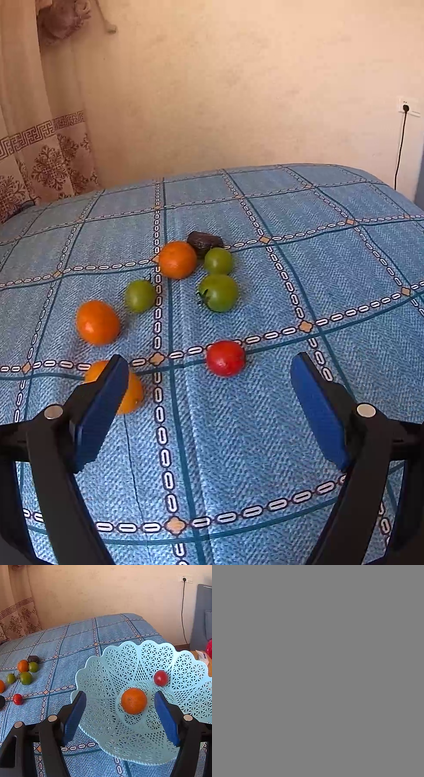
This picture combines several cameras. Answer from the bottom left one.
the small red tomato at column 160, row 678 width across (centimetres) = 2.8
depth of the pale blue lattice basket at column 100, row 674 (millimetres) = 215
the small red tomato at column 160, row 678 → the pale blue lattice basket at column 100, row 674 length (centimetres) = 10.6
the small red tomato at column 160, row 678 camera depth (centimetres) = 21.1
